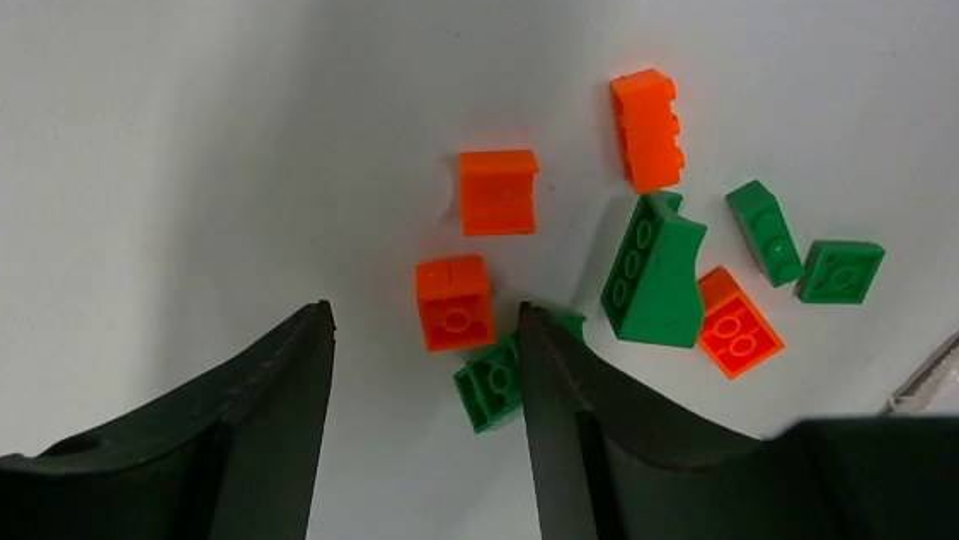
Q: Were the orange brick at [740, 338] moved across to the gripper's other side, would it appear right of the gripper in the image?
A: No.
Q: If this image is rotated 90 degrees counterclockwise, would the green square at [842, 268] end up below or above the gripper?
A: Above.
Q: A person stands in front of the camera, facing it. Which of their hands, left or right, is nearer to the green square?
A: Left.
